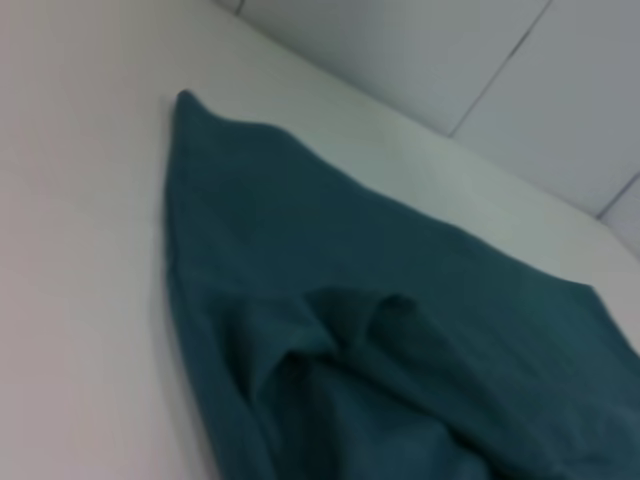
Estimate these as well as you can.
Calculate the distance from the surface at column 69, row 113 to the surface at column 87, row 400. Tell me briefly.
About 22 centimetres.
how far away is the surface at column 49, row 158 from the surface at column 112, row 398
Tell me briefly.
roughly 16 centimetres
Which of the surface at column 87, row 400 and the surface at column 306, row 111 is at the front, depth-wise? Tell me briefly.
The surface at column 87, row 400 is closest.
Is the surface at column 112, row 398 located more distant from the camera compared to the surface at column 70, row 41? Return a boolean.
False
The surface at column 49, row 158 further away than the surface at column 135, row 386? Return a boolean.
True
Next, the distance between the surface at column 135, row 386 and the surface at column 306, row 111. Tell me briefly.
Looks like 47 centimetres.
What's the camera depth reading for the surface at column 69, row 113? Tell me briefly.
I'd say 38 centimetres.
